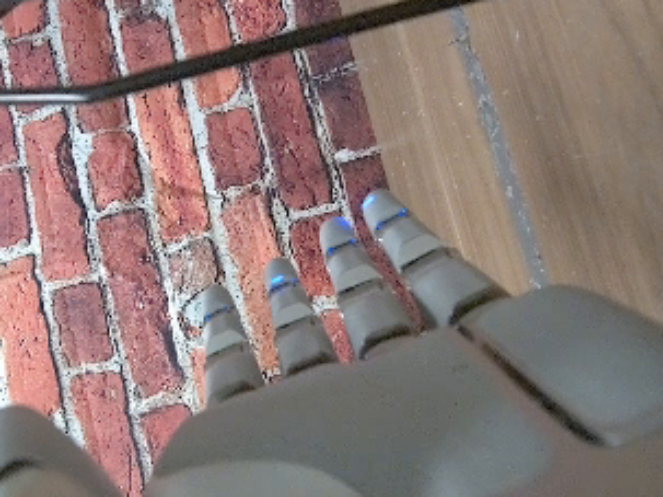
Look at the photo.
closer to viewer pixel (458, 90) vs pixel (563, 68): pixel (563, 68)
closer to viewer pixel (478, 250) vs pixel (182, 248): pixel (478, 250)
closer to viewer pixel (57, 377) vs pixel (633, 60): pixel (633, 60)
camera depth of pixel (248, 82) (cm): 55
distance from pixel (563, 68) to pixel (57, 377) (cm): 52
